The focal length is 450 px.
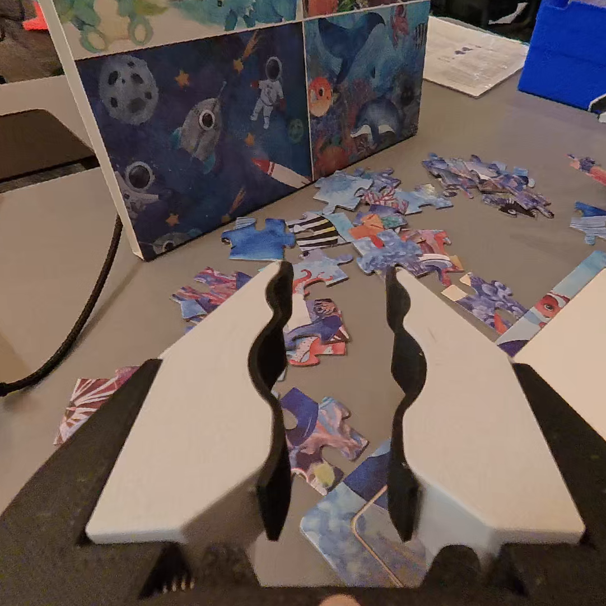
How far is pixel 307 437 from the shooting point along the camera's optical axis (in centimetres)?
20.8

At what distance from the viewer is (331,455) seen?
20.3 cm

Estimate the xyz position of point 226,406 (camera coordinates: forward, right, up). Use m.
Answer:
(0.084, -0.013, -0.019)

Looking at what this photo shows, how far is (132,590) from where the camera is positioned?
5.8cm

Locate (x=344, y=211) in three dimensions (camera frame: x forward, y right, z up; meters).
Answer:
(0.342, 0.034, 0.068)

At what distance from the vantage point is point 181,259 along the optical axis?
11.54 inches

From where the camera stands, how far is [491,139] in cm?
45.1

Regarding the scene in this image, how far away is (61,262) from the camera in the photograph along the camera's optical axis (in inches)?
11.20

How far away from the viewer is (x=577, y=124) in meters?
0.494

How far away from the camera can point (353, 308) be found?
0.888 feet

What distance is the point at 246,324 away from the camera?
108 millimetres

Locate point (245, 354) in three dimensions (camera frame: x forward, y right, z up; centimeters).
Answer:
(9.8, -1.1, -1.1)
